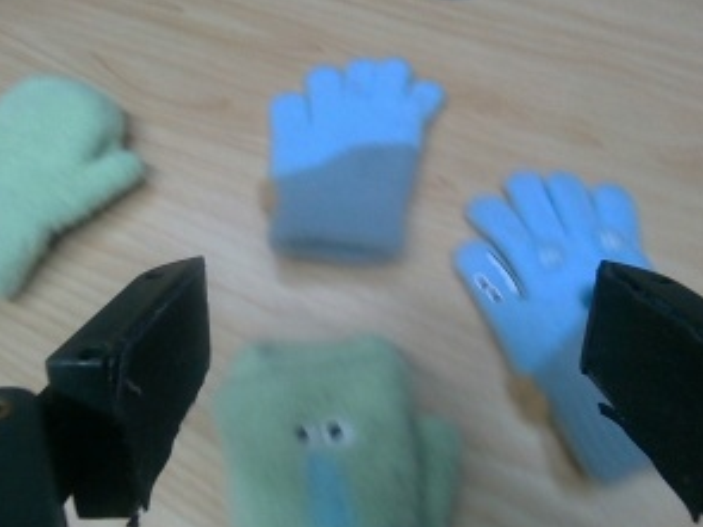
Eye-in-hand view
In the depth comparison of pixel (658,399) and pixel (361,506), the closer one is pixel (658,399).
Straight-line distance, pixel (699,211) to pixel (658,399): 20.3 cm.
Looking through the camera, pixel (506,239) is about 22.3 cm away.
